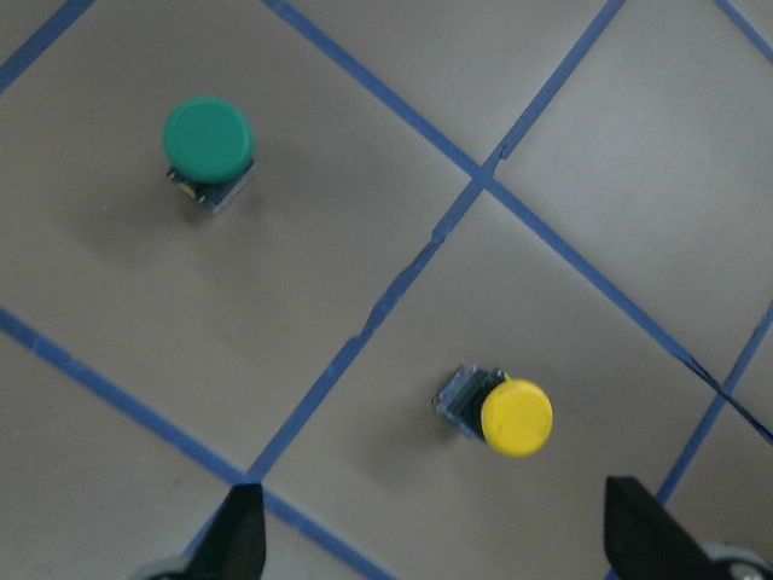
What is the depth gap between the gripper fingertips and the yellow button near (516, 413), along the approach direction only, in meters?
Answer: Approx. 0.115 m.
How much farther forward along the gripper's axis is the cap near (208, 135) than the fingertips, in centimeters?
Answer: Something like 9.7 cm.
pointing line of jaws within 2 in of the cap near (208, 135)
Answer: nope
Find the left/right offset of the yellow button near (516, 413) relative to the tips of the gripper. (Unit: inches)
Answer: 2.0 in right.
